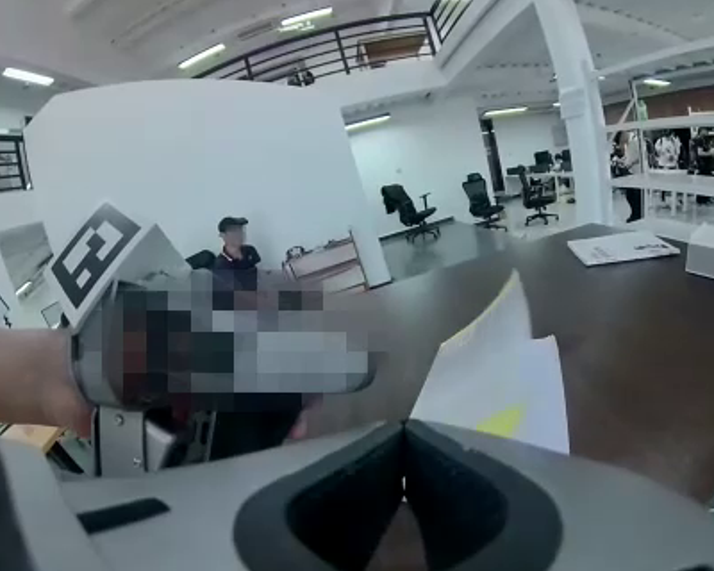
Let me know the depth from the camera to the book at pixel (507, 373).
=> ~331 mm
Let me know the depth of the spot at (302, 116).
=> ~2407 mm
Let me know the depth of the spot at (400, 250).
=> ~4469 mm
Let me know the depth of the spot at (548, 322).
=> ~406 mm
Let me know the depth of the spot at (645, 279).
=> ~378 mm
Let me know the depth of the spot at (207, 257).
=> ~2563 mm
